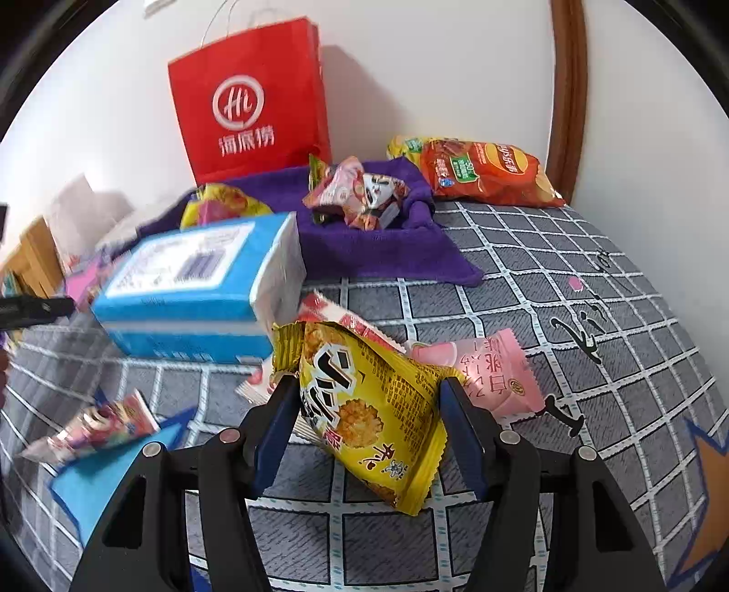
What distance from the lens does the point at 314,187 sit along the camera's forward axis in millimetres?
260

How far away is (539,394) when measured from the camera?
0.410 feet

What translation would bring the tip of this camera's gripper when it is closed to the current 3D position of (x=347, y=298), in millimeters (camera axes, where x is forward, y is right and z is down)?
(68, -17, -44)

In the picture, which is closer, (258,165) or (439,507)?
(439,507)

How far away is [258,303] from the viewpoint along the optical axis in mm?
126

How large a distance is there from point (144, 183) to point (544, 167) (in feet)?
2.963

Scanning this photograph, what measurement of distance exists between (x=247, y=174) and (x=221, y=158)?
0.055m

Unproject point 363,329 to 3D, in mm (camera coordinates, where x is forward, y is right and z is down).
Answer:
(152, -4, 11)

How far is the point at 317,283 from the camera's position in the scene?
211 millimetres

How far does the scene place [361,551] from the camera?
0.081 m

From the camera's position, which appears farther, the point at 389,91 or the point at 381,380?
the point at 389,91

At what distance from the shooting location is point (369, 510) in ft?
0.311

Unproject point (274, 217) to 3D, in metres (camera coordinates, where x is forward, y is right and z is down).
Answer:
(0.171, -0.063, -0.061)

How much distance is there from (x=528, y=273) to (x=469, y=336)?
94 mm

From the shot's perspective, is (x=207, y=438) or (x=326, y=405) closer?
(x=326, y=405)

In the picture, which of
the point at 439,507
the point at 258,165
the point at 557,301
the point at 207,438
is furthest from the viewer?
the point at 258,165

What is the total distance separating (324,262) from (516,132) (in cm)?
50.9

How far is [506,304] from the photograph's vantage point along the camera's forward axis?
7.15 inches

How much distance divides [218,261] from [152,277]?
5.2 centimetres

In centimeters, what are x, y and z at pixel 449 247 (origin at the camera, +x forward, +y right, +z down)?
(19.8, 5.9, -4.7)

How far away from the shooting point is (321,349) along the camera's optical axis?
10.0 cm

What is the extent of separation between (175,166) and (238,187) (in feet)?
0.871

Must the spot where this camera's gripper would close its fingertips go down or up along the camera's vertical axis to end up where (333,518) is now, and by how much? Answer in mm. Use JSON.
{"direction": "down", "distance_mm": 50}

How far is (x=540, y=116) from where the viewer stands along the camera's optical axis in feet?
1.286

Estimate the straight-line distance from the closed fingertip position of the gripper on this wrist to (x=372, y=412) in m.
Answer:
0.032

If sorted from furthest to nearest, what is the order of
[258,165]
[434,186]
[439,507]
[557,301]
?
[258,165]
[434,186]
[557,301]
[439,507]

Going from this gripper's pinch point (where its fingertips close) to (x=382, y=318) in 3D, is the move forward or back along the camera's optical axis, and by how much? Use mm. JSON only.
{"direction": "forward", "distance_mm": 53}
